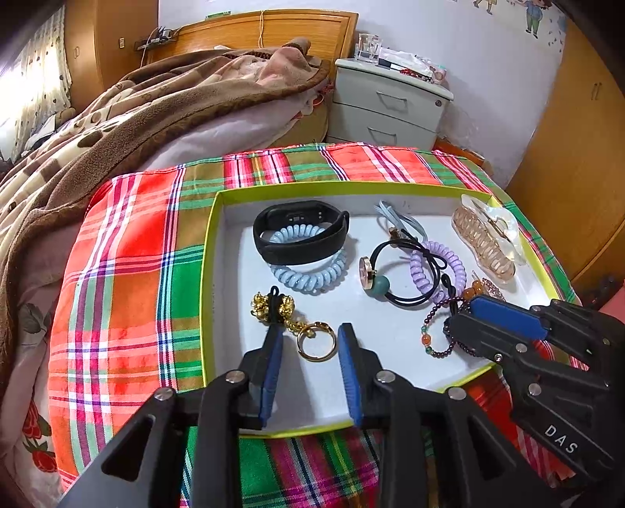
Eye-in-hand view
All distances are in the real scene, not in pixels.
[request] Distance of point (224, 238) relative to point (290, 90)?
[reply] roughly 492mm
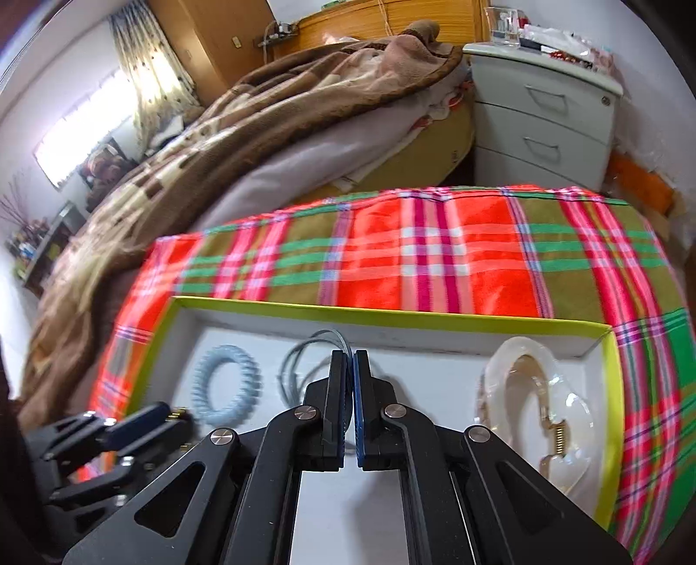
[request] Distance of point (179, 410) relative to point (311, 420)?
[reply] roughly 128mm
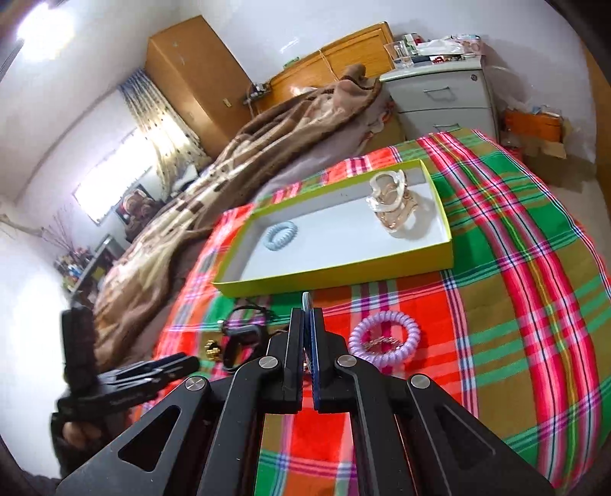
[request] Distance of point (192, 251) relative to point (323, 100)?
[reply] roughly 905mm
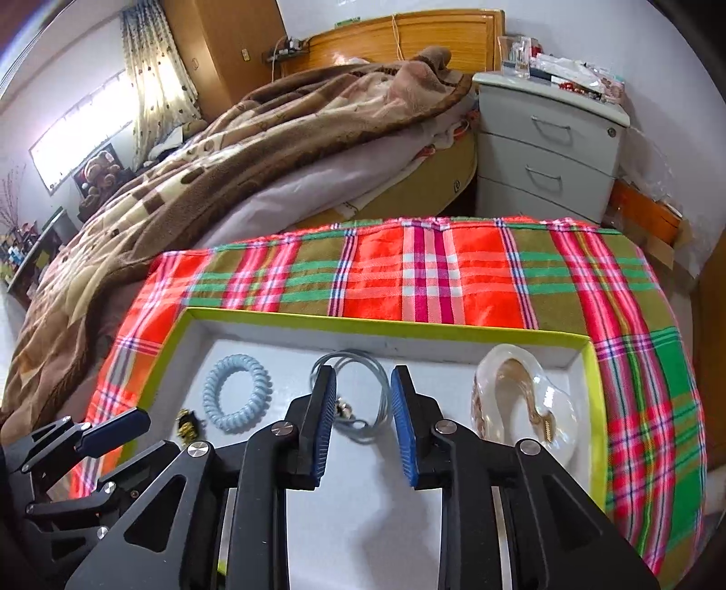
[request] Distance of point (573, 282) relative to point (366, 447)?
[reply] roughly 188mm
